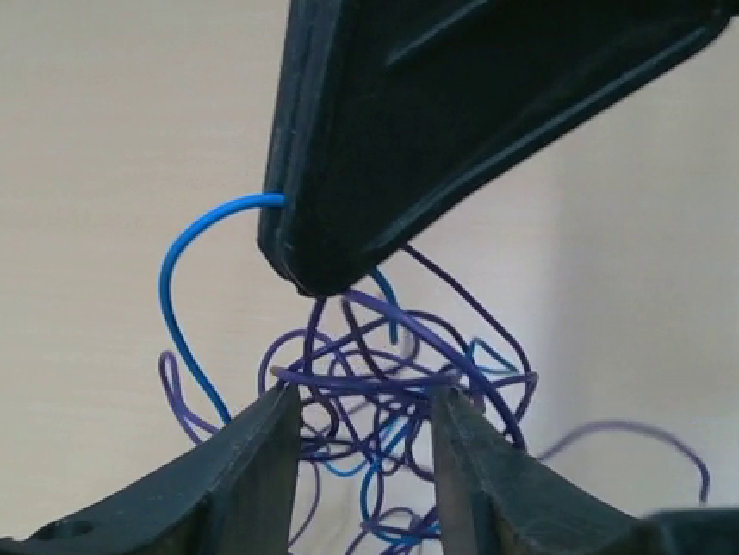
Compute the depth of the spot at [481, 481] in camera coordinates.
Roughly 8.7 cm from the viewpoint.

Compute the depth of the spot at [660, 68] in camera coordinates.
Roughly 11.1 cm from the viewpoint.

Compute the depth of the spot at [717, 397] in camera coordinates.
Roughly 28.9 cm from the viewpoint.

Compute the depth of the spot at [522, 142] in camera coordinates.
Roughly 11.3 cm from the viewpoint.

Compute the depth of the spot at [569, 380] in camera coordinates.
Roughly 30.9 cm from the viewpoint.

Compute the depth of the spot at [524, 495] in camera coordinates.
Roughly 8.2 cm from the viewpoint.

